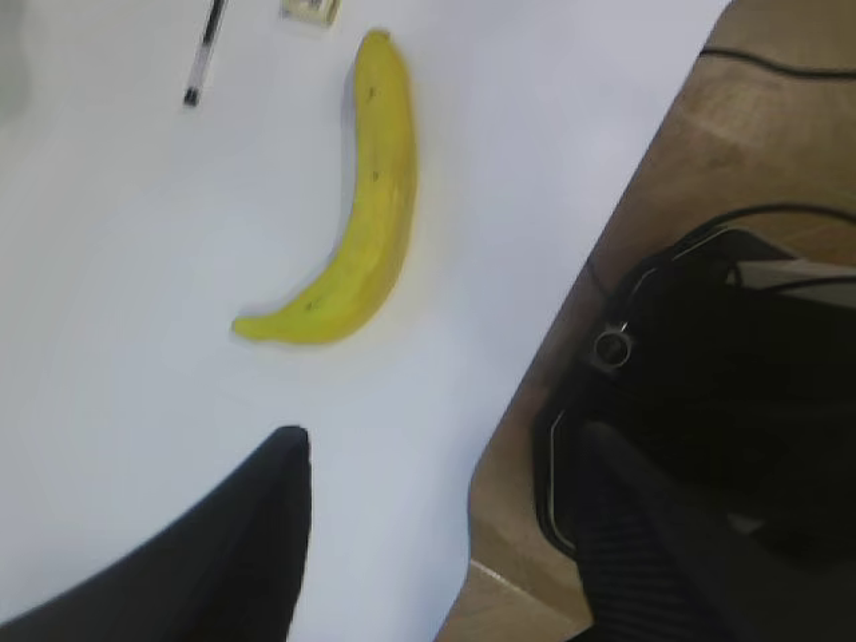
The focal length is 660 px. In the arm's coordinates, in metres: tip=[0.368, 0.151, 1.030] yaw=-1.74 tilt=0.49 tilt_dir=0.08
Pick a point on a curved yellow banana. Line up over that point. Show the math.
Curved yellow banana: pixel (352, 288)
Where the gripper would land: (493, 407)
Gap right in the image ≈ -0.076 m
Gap up in the image ≈ 0.066 m
Image right, in the arm's axes = (cos(yaw), sin(yaw)) = (cos(-1.74), sin(-1.74)) = (-0.168, -0.986)
Image up, in the arm's axes = (-sin(yaw), cos(yaw)) = (0.986, -0.168)
Move = gap right · image right + gap up · image up = -0.076 · (-0.168, -0.986) + 0.066 · (0.986, -0.168) = (0.078, 0.064) m
Goal = tip + move = (0.368, 0.151) + (0.078, 0.064) = (0.446, 0.215) m
Distance to move = √(0.078² + 0.064²) = 0.101 m
Lined up before the move (within 0.02 m)? 0.101 ≥ 0.02, so no
